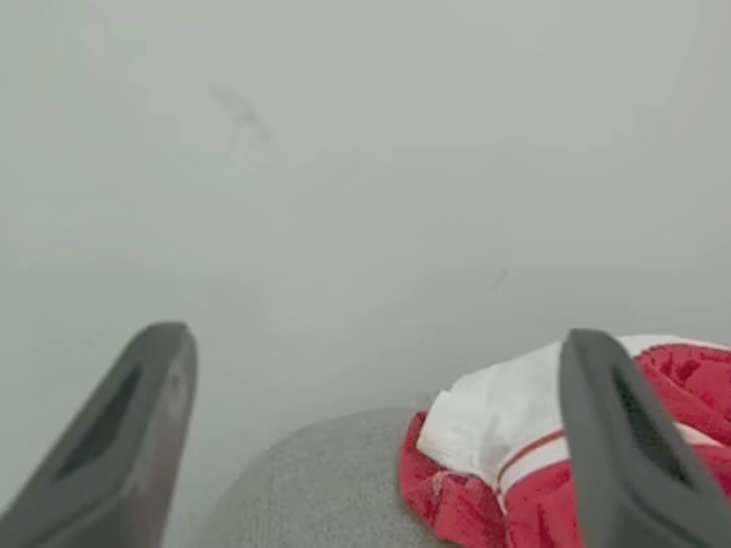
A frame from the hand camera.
(1) Pick the farther one: the point at x=354, y=537 or the point at x=517, y=40.
Solution: It would be the point at x=517, y=40.
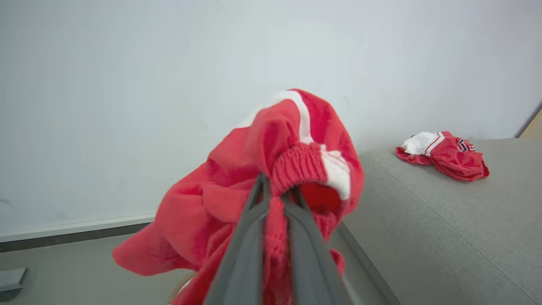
(2) Pick the farther one: the point at x=494, y=93 or the point at x=479, y=147.
Solution: It would be the point at x=494, y=93.
